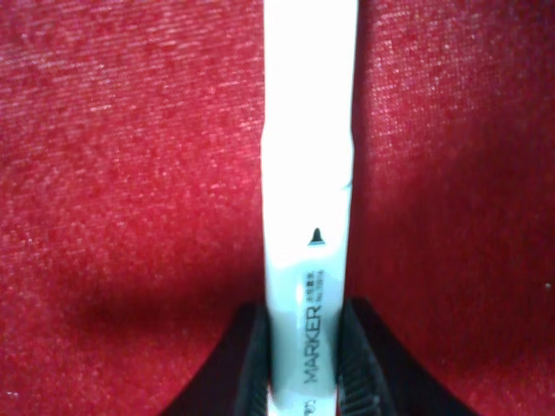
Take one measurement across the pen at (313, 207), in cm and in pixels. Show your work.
Actual span ≈ 1.6 cm
Edges: (263, 206), (350, 208)
Span in pixels = √((350 − 263)² + (208 − 206)²) = 87 px
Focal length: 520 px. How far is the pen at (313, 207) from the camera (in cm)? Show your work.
Distance from the camera = focal length × actual span / span in pixels = 520 × 1.6 / 87 = 9.6 cm
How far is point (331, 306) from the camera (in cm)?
10.3
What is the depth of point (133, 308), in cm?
12.0
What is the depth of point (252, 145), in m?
0.104
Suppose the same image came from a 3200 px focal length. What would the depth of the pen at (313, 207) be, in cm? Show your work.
Distance from the camera = focal length × actual span / span in pixels = 3200 × 1.6 / 87 = 58.9 cm
